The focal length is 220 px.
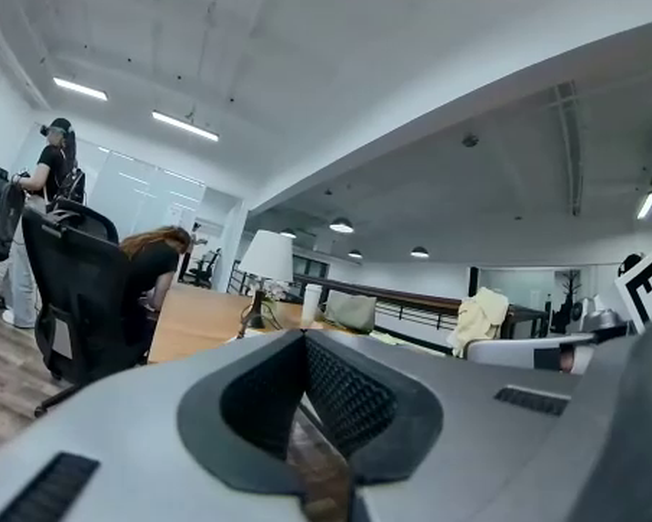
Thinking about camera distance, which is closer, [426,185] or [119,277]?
[119,277]

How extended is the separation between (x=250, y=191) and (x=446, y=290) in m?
6.291

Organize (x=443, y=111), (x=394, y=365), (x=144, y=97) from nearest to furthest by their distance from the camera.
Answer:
(x=394, y=365) < (x=443, y=111) < (x=144, y=97)

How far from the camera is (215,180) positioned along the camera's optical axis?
161.38 inches

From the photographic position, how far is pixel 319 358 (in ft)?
0.310

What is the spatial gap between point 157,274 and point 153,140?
14.655ft

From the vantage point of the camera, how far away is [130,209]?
3134mm

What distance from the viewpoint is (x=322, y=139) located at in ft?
8.219

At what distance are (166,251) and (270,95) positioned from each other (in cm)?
336.1

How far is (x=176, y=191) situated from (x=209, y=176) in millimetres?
772

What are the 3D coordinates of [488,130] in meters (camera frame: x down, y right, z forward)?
(-1.483, 2.014, 2.019)

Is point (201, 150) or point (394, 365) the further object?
point (201, 150)

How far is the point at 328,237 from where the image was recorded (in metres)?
7.042

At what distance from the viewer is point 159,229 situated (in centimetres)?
97.5

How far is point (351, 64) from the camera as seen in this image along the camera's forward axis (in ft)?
6.888

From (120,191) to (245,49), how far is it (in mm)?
3443

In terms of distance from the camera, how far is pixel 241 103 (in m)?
3.089

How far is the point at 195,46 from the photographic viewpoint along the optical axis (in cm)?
190.9

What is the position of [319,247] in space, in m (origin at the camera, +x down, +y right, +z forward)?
(-0.439, -0.210, 7.061)

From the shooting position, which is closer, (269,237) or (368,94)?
(269,237)

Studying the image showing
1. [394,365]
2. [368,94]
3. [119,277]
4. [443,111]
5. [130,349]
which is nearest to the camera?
[394,365]

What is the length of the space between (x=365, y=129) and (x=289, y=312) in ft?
5.552

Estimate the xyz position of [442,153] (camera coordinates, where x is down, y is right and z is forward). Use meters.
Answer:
(-1.470, 1.690, 2.678)
